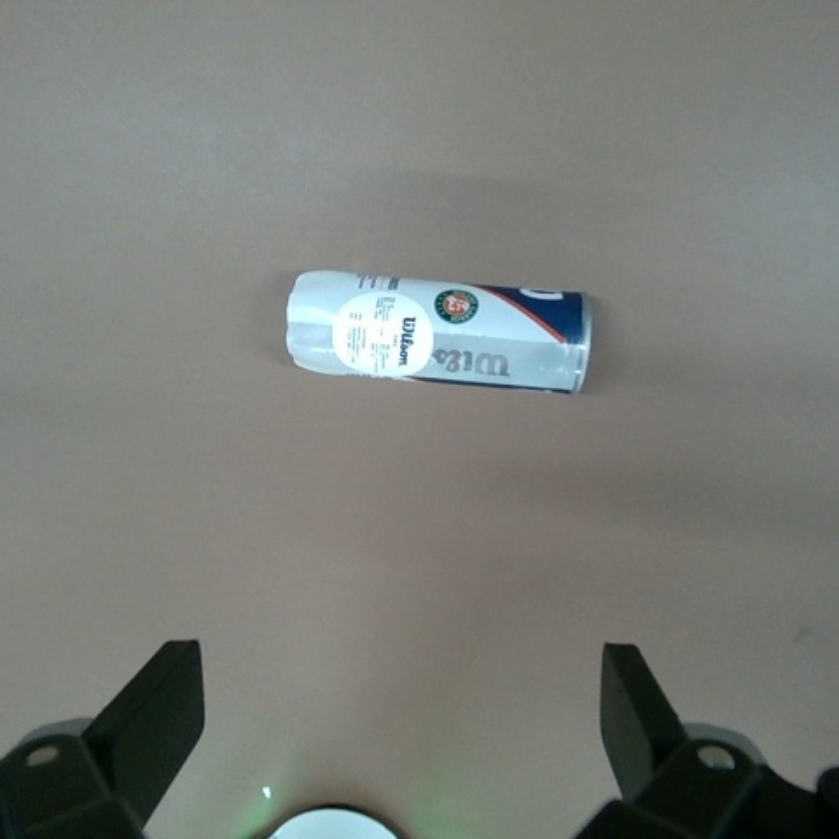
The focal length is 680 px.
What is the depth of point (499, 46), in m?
0.484
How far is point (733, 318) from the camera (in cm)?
52.9
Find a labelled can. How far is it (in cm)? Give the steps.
Location: (355, 324)
Opposite edges: (288, 318), (587, 344)
Apparent size = √((587 - 288)² + (344 - 318)²) = 300 px
Actual size ≈ 20.9 cm
Distance from the camera = focal length × actual size / apparent size = 680 × 20.9 / 300 = 47.4 cm
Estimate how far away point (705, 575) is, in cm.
58.4
